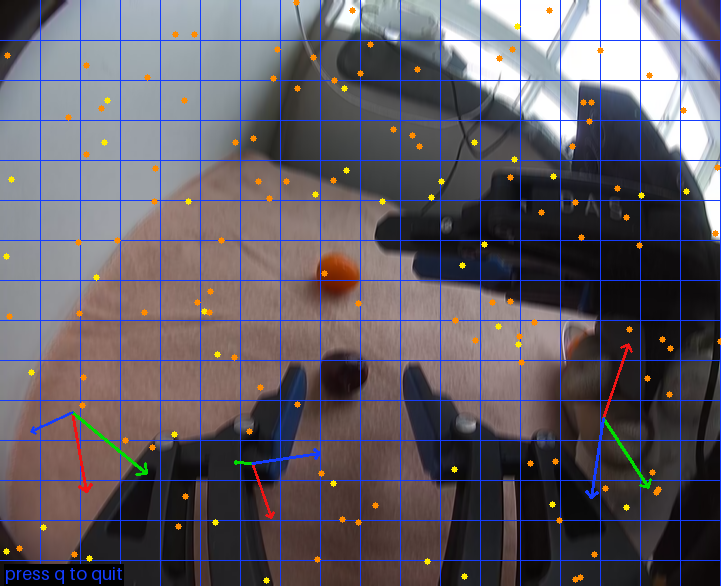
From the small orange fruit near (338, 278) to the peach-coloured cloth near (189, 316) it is 4 in.
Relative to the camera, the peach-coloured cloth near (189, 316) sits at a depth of 5 in.
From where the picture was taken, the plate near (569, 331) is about 9 in away.
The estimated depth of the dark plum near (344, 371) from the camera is 5 in.
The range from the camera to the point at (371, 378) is 6 in.
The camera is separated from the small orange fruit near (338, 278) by 7 in.
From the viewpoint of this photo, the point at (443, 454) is 3 in away.
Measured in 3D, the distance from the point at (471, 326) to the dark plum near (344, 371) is 5 in.
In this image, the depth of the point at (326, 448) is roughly 5 in.
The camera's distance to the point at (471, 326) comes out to 8 in.
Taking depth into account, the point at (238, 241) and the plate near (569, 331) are 13 in apart.
